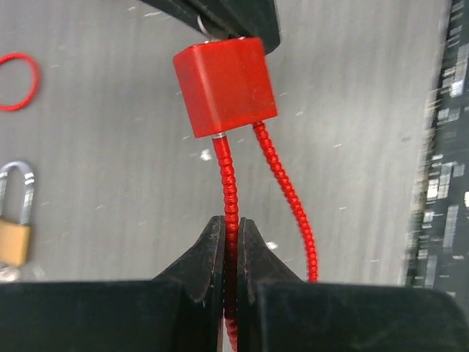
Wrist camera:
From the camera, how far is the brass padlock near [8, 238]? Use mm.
368 mm
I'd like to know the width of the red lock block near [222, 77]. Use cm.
3.3 cm
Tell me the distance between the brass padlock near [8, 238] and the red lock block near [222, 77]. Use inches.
14.5 in
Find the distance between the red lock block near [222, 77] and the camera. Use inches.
4.4 in
